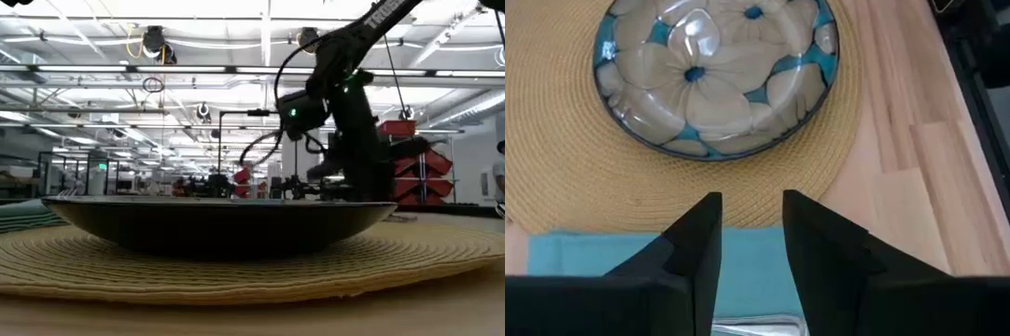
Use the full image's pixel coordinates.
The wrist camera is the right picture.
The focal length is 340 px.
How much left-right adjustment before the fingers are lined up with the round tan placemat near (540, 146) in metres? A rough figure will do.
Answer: left: 0.18
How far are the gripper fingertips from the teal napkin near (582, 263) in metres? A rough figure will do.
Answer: 0.20
